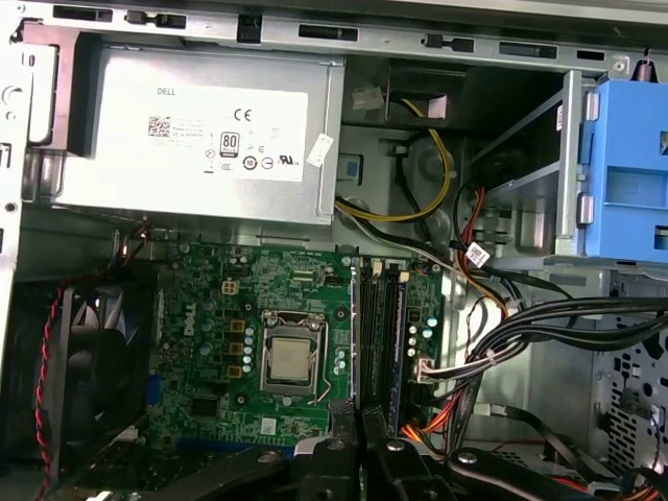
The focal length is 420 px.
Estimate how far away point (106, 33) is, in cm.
18.9
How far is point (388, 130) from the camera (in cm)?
34.8
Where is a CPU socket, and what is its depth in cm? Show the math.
Position in the image: (293, 336)
Edges: (292, 397), (295, 312)
Apparent span = √((295 − 292)² + (397 − 312)²) = 85 px
Real span ≈ 6.7 cm
Distance from the camera = focal length × real span ÷ apparent span = 420 × 6.7 ÷ 85 = 33.1 cm
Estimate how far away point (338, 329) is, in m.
0.334
